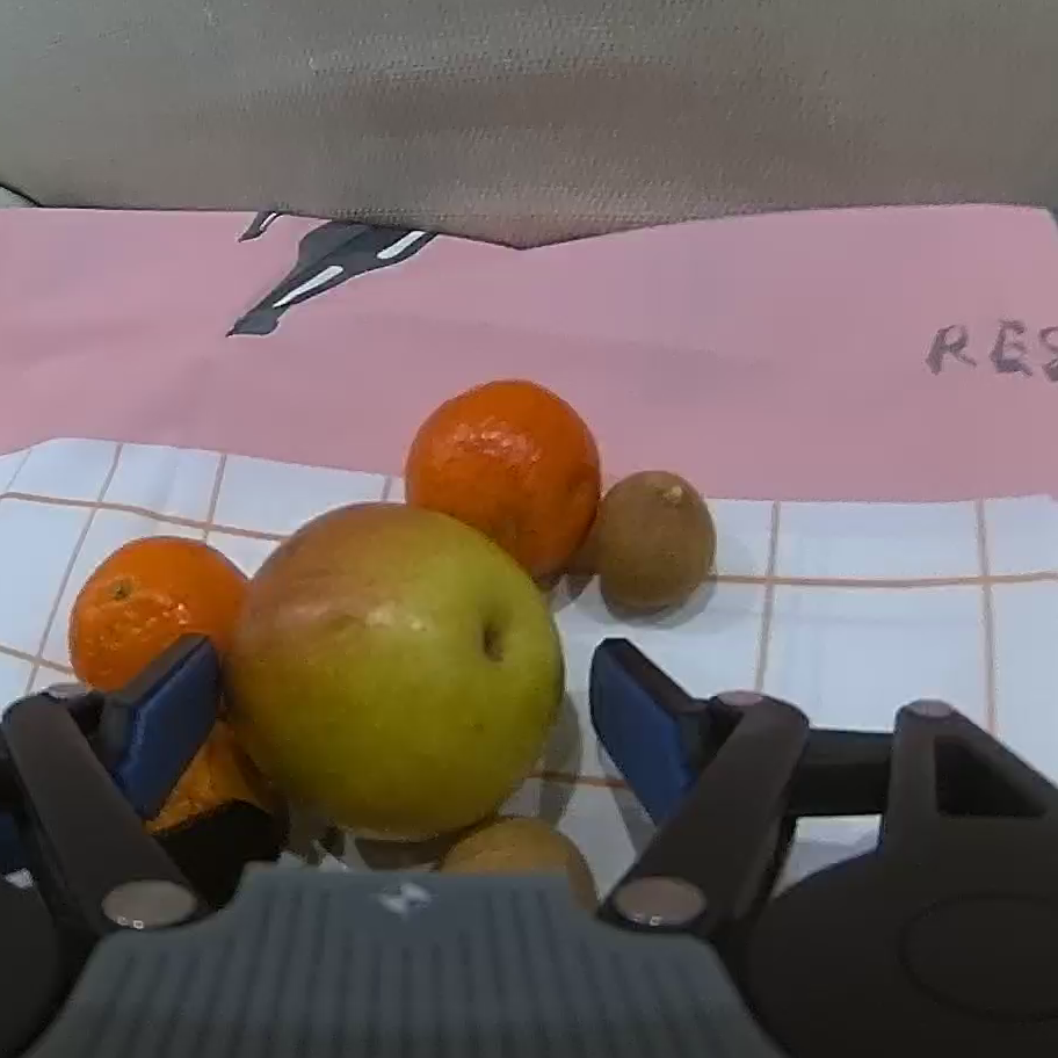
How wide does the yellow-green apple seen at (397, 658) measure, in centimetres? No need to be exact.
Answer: about 5 cm
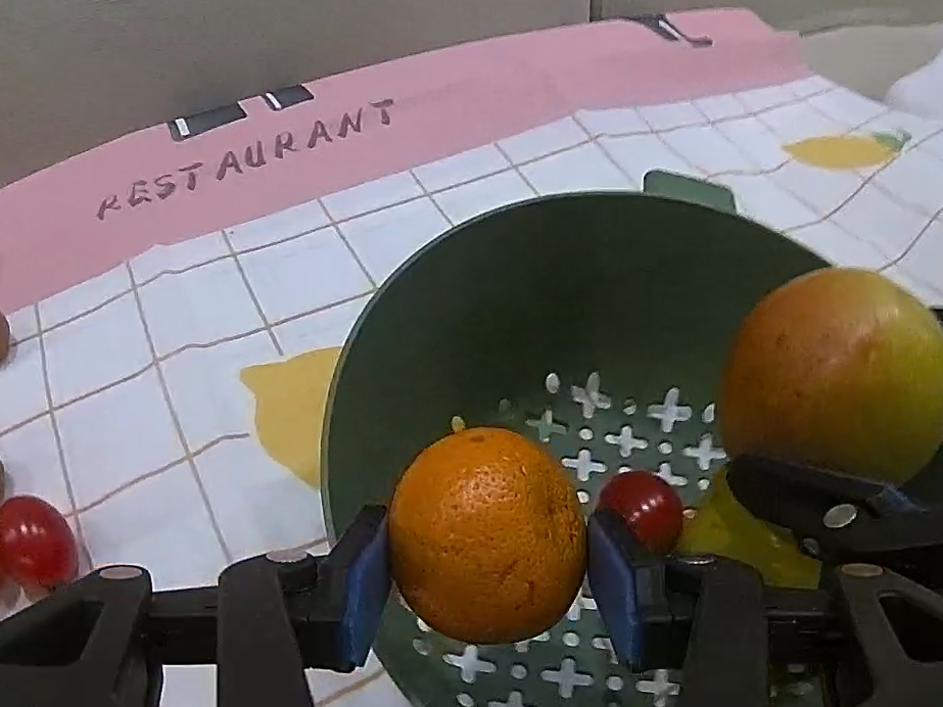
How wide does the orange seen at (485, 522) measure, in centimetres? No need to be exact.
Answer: about 4 cm
